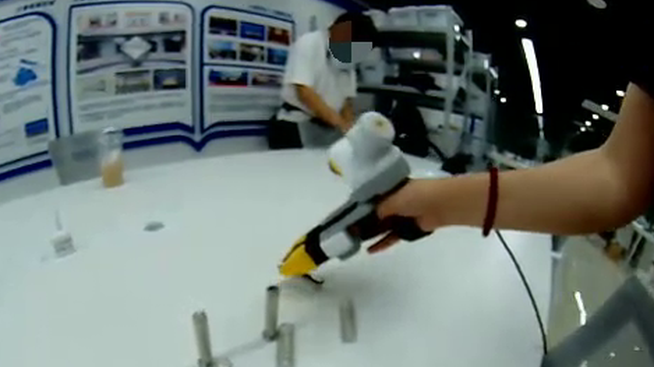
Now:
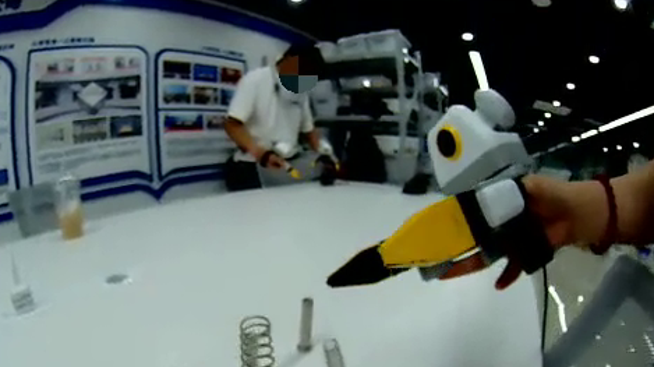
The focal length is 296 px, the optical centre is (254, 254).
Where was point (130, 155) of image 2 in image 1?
[173, 107]
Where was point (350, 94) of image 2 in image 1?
[399, 64]
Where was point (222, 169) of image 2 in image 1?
[265, 126]
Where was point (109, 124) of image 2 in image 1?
[152, 77]
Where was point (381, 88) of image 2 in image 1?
[430, 61]
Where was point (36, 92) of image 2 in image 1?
[78, 45]
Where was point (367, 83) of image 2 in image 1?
[417, 54]
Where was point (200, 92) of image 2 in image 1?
[246, 49]
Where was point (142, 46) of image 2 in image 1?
[188, 2]
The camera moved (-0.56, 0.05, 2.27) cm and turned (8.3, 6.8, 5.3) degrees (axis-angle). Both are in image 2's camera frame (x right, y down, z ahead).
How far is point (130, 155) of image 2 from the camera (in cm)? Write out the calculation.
In image 1: (173, 107)
Lens distortion: too large to triangulate
Depth ≈ 204.6 cm
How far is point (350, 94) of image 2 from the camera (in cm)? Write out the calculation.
In image 1: (399, 64)
Lens distortion: too large to triangulate
Depth ≈ 349.6 cm
